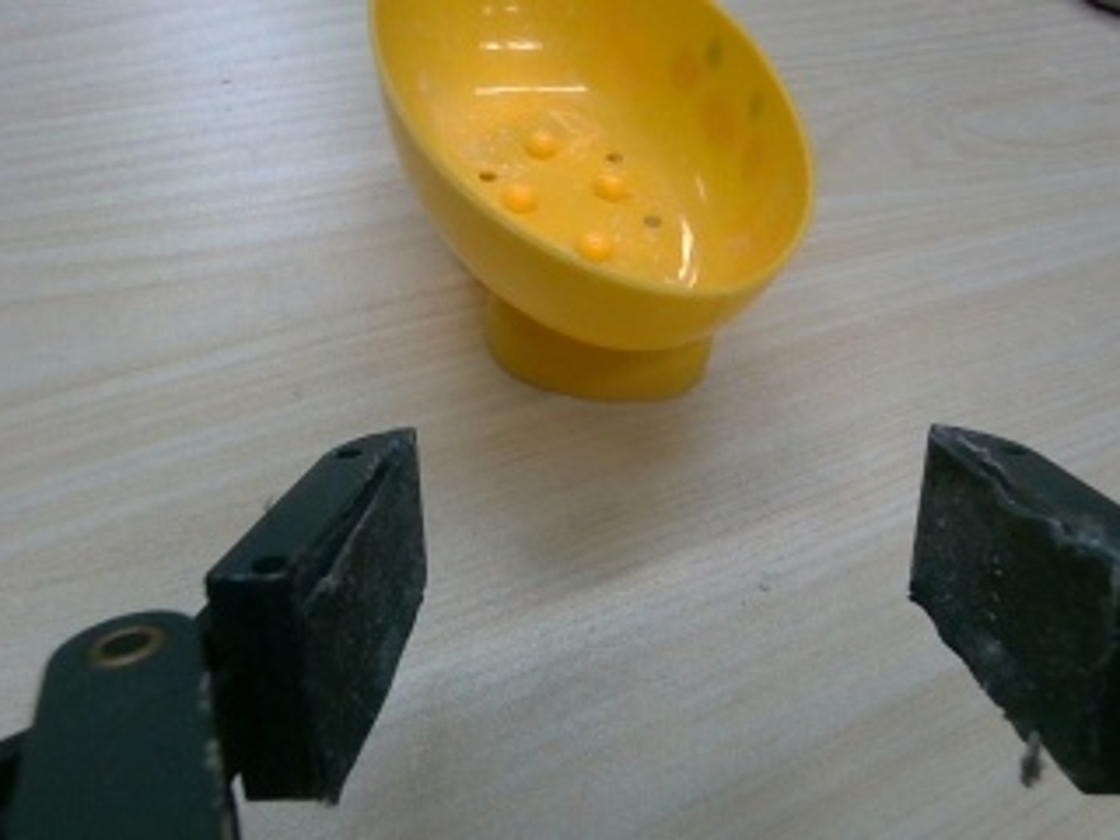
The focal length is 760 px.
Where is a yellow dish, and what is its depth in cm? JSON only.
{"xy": [600, 131], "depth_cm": 18.2}
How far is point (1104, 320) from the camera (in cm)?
21.6
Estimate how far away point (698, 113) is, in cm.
17.2
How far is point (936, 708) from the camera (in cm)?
14.1
